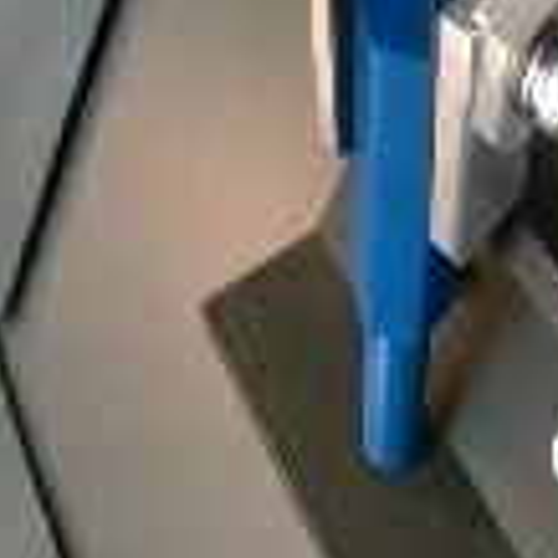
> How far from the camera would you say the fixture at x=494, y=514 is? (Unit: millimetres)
195 millimetres
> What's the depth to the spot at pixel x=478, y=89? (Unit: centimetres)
11.1 centimetres
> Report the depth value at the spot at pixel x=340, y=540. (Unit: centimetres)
19.7 centimetres
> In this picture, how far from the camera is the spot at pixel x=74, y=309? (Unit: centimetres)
36.9 centimetres
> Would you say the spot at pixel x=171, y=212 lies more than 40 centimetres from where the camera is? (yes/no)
no
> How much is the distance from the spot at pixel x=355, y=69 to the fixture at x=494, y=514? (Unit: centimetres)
9.8 centimetres
